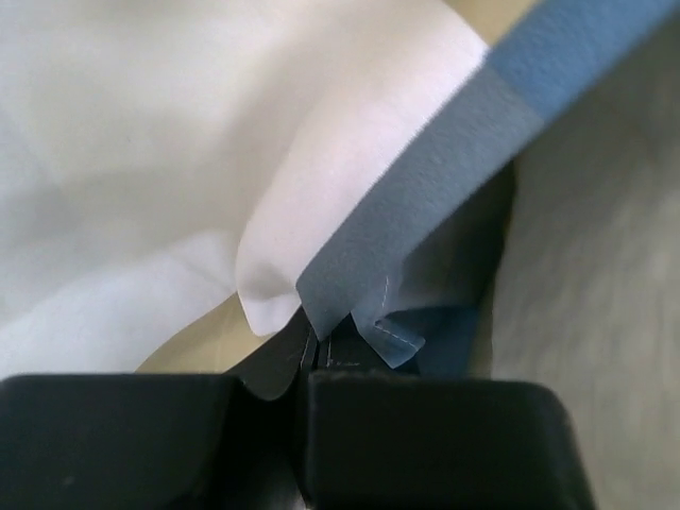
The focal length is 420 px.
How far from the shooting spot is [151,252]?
6.74 inches

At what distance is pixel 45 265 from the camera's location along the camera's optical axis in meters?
0.15

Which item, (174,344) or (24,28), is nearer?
(24,28)

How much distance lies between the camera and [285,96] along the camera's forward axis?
0.17 meters

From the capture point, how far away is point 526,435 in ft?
0.10

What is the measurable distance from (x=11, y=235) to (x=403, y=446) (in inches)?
6.17

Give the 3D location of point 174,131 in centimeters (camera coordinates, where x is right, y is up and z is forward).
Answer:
(-6.3, 4.9, 15.9)

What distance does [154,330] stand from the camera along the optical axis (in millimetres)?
186

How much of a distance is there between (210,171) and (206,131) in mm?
17

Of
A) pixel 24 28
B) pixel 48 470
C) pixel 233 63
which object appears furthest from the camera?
pixel 233 63

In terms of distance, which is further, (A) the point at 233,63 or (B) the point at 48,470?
(A) the point at 233,63

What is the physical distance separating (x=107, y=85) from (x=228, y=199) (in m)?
0.06

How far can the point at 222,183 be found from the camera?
0.18 metres

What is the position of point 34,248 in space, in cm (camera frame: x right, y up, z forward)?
(-10.6, 0.4, 14.3)

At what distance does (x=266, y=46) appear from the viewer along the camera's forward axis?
0.16m

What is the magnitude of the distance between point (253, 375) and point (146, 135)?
0.375ft

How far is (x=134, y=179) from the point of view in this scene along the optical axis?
156 mm

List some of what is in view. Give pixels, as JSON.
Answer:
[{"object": "blue pillowcase", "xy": [446, 192]}]
